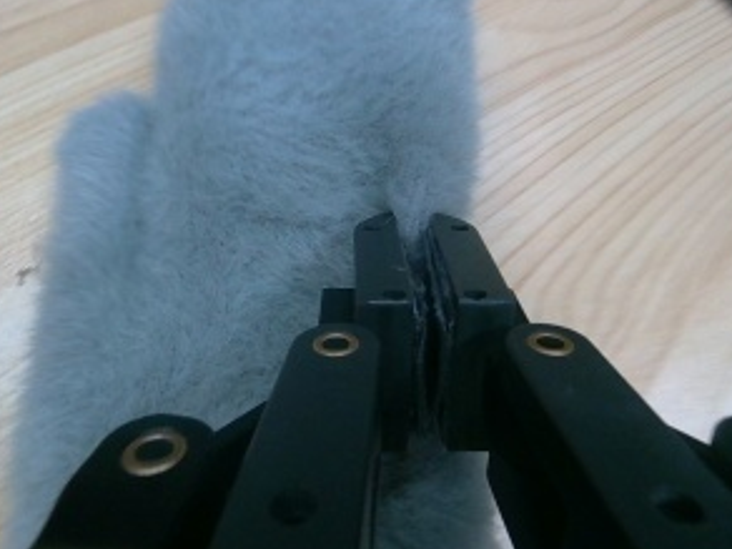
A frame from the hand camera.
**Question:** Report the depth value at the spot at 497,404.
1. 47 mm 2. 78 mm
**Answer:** 2

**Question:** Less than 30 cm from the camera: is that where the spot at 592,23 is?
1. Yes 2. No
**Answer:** 1

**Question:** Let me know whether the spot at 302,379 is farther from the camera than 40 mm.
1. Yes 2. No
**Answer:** 1

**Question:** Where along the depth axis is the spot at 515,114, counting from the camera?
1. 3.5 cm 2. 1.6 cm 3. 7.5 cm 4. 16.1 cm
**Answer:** 4

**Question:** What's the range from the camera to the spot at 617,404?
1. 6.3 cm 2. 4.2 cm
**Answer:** 1

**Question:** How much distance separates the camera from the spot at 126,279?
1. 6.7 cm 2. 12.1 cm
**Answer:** 2

